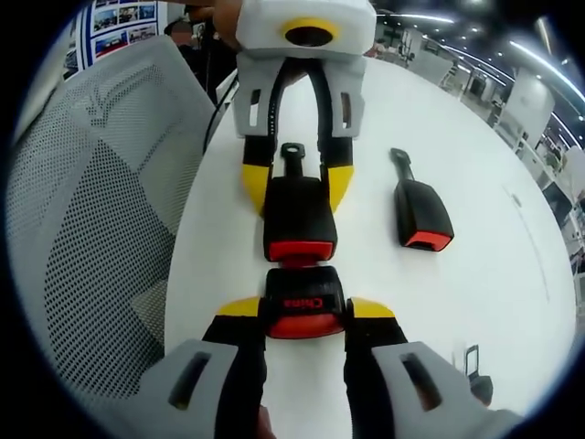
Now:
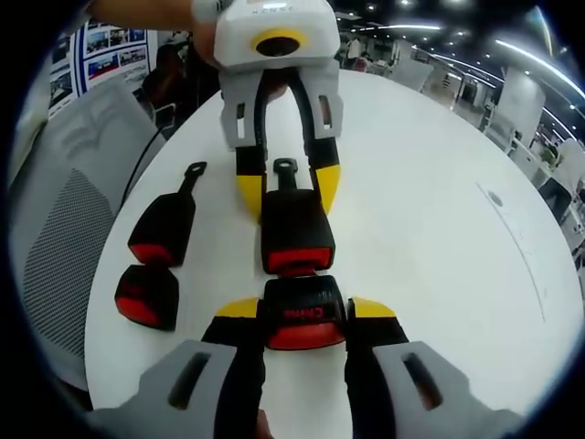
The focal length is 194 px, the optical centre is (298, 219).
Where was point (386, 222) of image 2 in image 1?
[457, 213]
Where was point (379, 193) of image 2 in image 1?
[448, 189]
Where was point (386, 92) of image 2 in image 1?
[416, 88]
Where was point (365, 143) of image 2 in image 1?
[426, 142]
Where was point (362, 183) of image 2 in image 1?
[437, 180]
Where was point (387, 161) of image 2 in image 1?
[445, 161]
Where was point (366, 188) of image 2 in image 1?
[440, 185]
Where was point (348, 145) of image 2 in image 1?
[416, 143]
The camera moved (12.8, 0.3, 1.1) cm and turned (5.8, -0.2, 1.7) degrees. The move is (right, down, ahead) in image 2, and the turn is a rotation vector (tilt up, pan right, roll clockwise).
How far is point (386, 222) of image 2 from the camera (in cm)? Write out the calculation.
Same point in image 1: (457, 213)
Lens distortion: too large to triangulate
Estimated depth ≈ 18.6 cm
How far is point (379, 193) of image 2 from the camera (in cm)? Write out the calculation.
Same point in image 1: (448, 189)
Lens distortion: too large to triangulate
Estimated depth ≈ 21.3 cm
